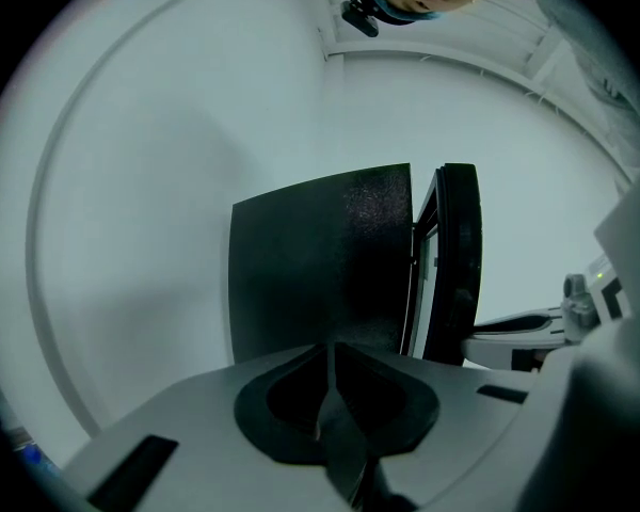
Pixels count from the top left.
estimated depth of the point at (219, 169): 30.5 centimetres
the point at (290, 169) distance to camera: 61.0 centimetres
closer: the point at (265, 122) or the point at (376, 195): the point at (376, 195)
the point at (317, 254) z distance from camera: 20.9 centimetres
estimated depth of the point at (224, 234): 33.5 centimetres
d(the point at (265, 122), the point at (345, 225)): 50.4 centimetres
viewer distance to the point at (345, 225): 19.0 centimetres
